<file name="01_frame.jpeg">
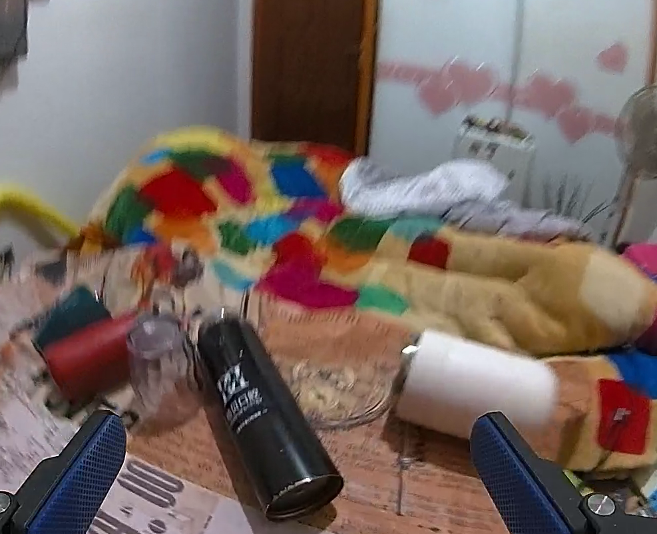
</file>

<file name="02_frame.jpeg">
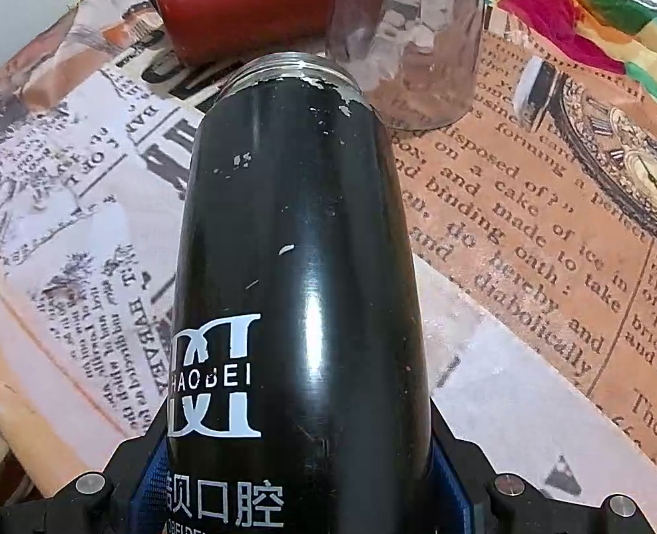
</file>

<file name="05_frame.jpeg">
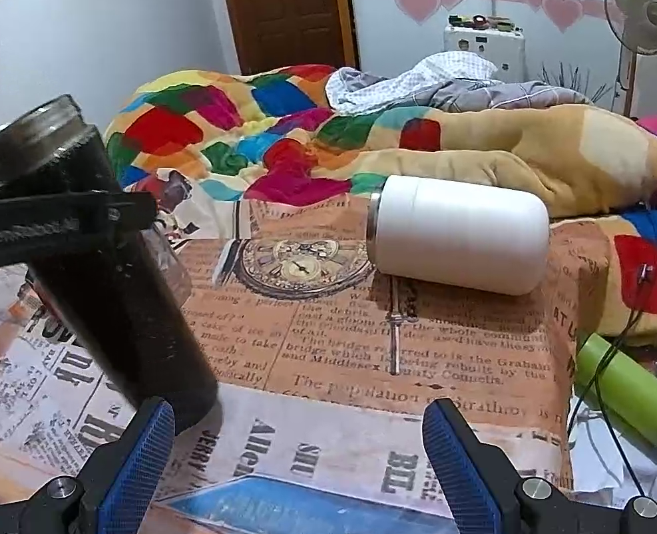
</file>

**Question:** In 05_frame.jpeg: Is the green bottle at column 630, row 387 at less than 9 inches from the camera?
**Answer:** No.

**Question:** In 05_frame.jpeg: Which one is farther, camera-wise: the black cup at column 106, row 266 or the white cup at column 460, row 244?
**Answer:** The white cup.

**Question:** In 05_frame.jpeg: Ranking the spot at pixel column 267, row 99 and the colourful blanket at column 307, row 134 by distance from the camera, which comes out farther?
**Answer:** The spot at pixel column 267, row 99.

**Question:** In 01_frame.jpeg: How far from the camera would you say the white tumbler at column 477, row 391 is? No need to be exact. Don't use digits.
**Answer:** Twelve inches.

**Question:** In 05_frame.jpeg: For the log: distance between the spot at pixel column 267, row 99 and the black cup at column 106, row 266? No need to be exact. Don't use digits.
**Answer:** Thirty-seven inches.

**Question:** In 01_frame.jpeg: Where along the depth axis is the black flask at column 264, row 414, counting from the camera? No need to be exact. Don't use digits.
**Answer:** Twelve inches.

